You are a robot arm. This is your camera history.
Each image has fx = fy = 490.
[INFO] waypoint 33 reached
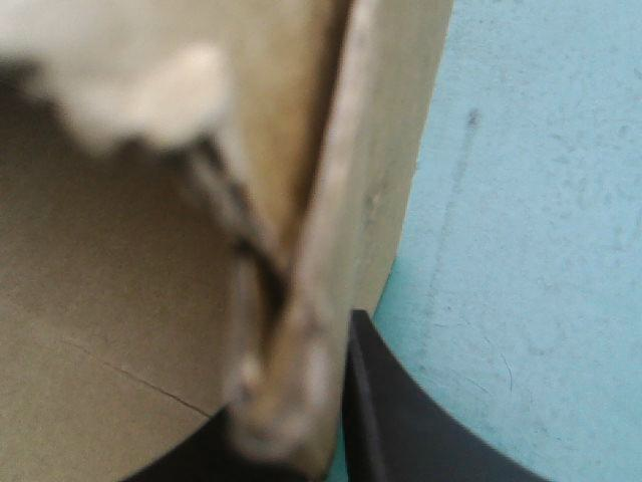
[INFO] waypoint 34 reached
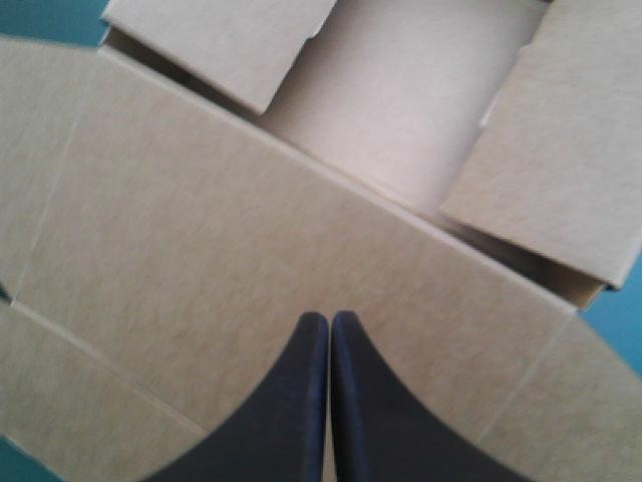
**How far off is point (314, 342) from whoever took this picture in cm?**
10.1 cm.

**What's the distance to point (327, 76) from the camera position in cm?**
36.2 cm.

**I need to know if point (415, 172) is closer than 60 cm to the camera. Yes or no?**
Yes.

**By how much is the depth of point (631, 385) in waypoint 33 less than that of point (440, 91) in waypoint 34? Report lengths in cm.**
14.9 cm.

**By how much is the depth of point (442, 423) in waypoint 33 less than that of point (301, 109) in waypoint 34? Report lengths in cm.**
28.8 cm.

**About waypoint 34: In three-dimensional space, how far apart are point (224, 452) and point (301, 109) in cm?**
31.5 cm.

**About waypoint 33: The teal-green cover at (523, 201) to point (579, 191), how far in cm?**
2.5 cm.

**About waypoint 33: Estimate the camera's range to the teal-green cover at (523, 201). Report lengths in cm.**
23.0 cm.

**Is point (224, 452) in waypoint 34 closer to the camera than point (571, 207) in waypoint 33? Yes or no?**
Yes.

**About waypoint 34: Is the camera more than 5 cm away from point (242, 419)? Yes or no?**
Yes.

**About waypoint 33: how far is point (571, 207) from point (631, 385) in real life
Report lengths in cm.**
7.7 cm.

